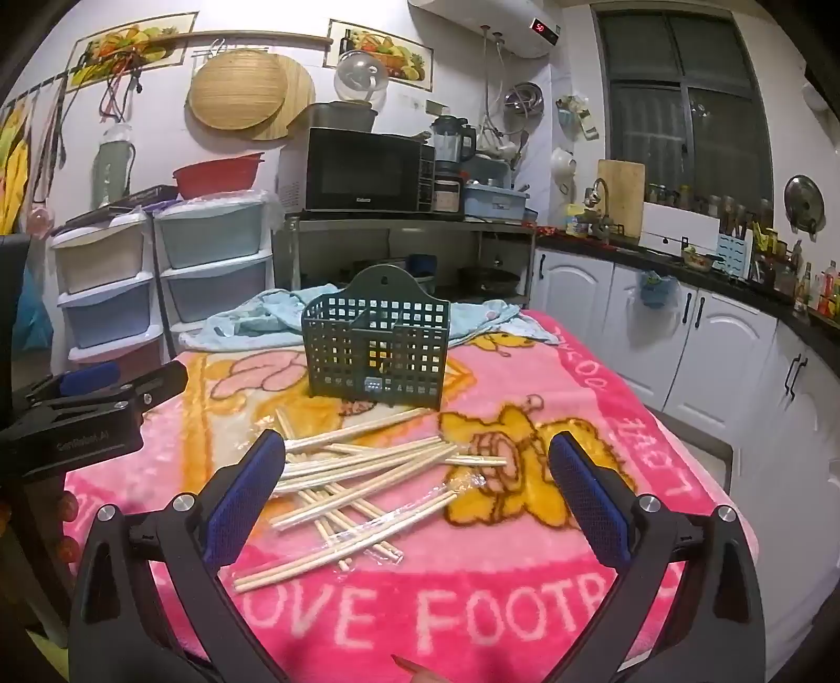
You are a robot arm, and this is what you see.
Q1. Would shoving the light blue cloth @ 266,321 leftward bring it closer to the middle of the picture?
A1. no

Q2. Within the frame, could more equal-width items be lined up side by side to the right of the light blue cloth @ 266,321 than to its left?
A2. yes

